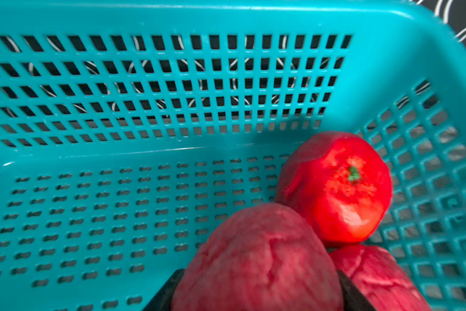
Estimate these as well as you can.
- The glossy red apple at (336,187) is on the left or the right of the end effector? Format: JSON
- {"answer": "right"}
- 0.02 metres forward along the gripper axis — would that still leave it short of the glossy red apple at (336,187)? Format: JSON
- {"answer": true}
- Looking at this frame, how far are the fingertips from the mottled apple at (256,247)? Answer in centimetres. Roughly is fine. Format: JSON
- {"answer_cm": 4}
